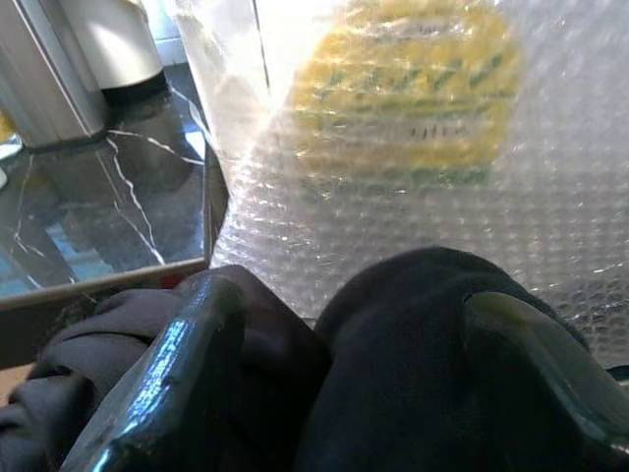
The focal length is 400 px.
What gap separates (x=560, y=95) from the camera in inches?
5.12

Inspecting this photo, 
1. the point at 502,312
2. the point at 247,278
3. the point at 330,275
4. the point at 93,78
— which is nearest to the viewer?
the point at 502,312

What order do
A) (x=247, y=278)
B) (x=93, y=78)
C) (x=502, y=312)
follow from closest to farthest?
(x=502, y=312) → (x=247, y=278) → (x=93, y=78)

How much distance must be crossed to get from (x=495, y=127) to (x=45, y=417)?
0.154 metres

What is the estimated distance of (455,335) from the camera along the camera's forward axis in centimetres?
9.7

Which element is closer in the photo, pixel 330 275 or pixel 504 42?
pixel 504 42

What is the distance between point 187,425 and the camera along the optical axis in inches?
2.27

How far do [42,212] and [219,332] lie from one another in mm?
492

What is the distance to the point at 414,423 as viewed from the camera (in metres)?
0.084

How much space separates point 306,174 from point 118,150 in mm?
500

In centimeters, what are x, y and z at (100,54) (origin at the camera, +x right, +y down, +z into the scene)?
(-33.3, -27.7, 61.1)

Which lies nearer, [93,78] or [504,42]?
[504,42]

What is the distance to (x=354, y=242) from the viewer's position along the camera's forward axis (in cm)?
16.4

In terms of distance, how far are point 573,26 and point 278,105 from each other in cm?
9.1

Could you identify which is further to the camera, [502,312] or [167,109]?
[167,109]

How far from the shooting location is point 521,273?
0.184 metres

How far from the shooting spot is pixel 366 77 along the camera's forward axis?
120 mm

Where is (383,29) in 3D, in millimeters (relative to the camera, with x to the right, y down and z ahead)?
(19, -58, 112)

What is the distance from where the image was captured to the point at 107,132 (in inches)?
23.25

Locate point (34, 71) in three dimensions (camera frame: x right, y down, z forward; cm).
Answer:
(-38.4, -22.3, 54.1)

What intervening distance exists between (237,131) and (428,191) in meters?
0.071

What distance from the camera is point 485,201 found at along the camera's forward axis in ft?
0.502

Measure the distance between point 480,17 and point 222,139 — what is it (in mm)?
87
